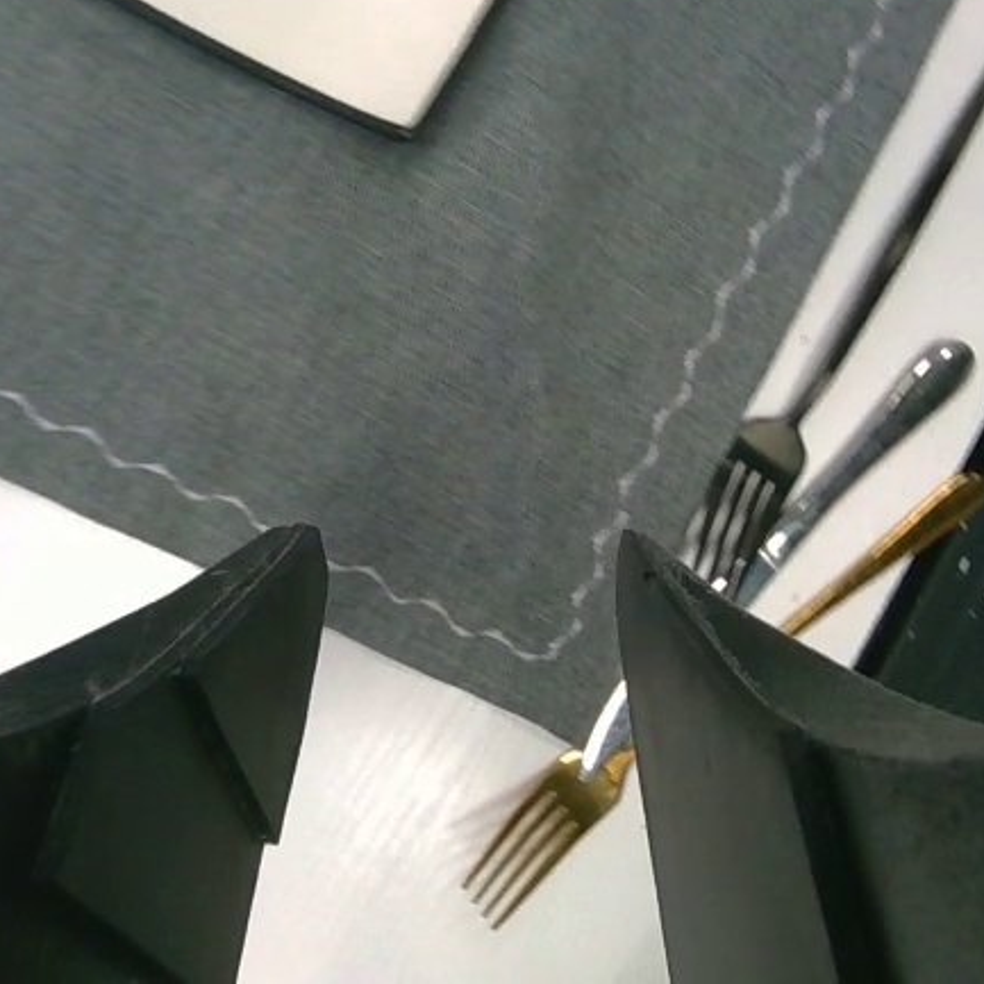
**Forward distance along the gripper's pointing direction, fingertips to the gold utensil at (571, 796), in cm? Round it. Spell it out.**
One centimetre.

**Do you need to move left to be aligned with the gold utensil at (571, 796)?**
No.

